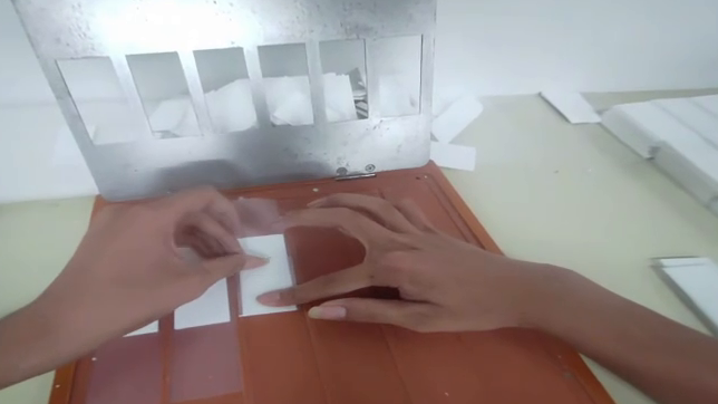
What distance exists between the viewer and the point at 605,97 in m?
0.50

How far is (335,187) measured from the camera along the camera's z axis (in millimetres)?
314

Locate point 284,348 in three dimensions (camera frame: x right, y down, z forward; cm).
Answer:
(-4.6, 12.0, 21.0)

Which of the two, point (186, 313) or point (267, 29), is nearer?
point (186, 313)

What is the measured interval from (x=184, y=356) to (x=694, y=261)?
383 mm

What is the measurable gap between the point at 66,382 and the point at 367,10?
1.229ft

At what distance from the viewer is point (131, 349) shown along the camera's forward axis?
193 mm

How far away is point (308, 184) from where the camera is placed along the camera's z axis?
310 mm

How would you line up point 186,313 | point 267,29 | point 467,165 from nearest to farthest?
point 186,313
point 267,29
point 467,165

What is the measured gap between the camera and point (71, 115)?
22.6 cm

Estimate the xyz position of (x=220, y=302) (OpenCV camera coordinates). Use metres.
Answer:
(-0.094, 0.090, 0.223)

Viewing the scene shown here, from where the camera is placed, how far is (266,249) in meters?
0.26

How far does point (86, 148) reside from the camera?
0.787 feet

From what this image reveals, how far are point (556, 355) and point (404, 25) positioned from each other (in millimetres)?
316

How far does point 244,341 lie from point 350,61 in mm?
320

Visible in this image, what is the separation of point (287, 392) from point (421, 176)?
24.6 centimetres

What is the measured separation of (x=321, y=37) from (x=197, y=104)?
0.11m

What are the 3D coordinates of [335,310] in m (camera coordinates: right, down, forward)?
(-0.014, 0.086, 0.208)

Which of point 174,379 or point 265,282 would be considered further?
point 265,282

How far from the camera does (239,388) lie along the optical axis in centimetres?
19.0

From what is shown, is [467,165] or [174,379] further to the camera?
[467,165]

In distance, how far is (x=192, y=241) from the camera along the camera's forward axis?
0.23 m

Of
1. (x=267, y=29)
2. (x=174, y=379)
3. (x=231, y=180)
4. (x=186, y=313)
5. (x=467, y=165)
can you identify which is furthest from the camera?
(x=467, y=165)
